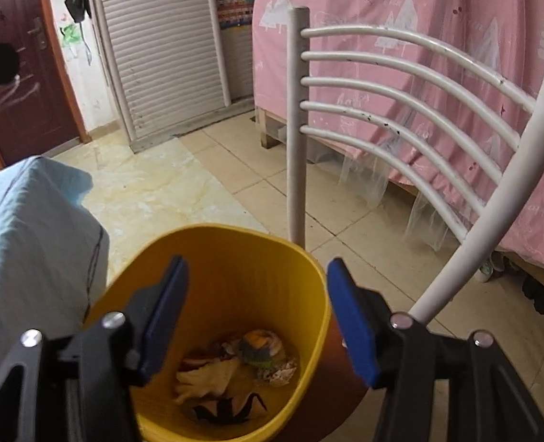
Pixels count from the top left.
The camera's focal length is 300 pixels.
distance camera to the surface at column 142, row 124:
5.6 ft
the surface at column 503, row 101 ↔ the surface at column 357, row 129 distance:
1.9 ft
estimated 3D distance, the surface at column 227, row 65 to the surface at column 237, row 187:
3.3 ft
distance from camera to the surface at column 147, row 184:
5.0 ft
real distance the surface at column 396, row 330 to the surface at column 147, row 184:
5.4 ft
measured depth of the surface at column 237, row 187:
4.7 ft
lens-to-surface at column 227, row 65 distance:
6.1 ft
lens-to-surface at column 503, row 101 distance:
2.1 ft
